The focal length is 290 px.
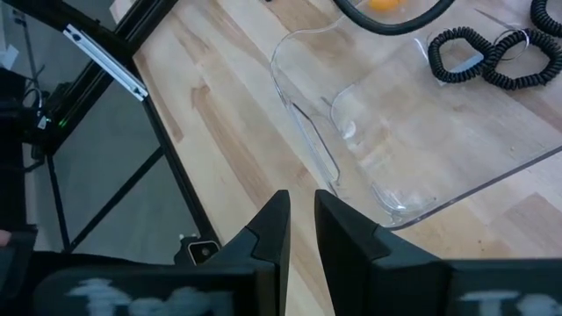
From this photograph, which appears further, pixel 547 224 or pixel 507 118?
pixel 507 118

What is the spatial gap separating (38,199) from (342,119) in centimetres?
296.1

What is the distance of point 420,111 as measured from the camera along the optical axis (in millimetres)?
270

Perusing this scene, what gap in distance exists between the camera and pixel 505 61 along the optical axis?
24.4 centimetres

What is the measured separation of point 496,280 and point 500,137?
255 millimetres

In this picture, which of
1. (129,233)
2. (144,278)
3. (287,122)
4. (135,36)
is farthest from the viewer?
(129,233)

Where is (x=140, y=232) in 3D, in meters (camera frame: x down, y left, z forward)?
(0.434, 0.812, 1.672)

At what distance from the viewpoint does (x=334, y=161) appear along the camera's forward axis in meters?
0.300

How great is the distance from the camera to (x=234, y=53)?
1.328ft

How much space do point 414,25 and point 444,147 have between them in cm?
12.9

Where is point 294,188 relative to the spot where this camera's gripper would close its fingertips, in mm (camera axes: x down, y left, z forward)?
(14, -6, 206)

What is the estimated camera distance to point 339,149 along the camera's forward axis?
0.300 meters

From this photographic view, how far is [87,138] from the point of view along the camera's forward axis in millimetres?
2196

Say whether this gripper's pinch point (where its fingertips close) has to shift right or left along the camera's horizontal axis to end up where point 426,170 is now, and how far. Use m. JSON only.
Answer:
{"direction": "right", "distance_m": 0.122}

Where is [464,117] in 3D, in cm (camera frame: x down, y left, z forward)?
(-3.6, -16.3, 25.1)

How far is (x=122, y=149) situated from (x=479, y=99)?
209.8cm

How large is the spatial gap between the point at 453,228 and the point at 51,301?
26.9 cm

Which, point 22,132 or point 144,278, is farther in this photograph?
point 22,132

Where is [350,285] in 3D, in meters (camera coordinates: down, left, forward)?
(0.031, -0.018, 0.070)

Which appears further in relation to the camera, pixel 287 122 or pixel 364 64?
pixel 287 122

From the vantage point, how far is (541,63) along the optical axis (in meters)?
0.232

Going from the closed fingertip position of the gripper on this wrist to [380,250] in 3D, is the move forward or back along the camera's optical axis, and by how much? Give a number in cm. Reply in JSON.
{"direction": "back", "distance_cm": 4.7}

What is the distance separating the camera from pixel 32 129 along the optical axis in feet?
1.821

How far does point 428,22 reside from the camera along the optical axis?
28.3 centimetres

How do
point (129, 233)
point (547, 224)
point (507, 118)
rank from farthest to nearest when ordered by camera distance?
point (129, 233) → point (507, 118) → point (547, 224)

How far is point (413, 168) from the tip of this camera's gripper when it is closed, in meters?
0.190

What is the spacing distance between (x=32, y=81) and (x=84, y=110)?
3.388 meters
